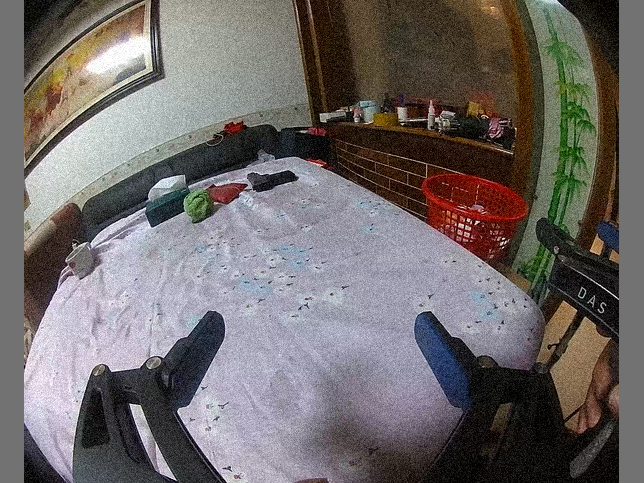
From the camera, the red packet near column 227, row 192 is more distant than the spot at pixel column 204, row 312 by 0.31 meters.
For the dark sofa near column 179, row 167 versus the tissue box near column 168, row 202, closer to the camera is the tissue box.
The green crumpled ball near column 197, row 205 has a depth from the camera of 0.45 meters.
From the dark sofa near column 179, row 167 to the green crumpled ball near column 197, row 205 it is 1.22 meters.
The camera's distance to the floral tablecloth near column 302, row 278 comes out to 0.27 meters.
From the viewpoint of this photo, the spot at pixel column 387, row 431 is 0.12 meters away.
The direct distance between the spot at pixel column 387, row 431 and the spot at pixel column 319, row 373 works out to 0.08 meters.
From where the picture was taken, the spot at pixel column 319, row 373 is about 0.17 meters away.
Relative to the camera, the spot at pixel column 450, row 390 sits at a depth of 0.06 meters.
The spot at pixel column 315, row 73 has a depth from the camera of 1.27 meters.
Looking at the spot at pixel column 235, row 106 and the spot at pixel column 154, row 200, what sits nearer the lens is the spot at pixel column 154, row 200.
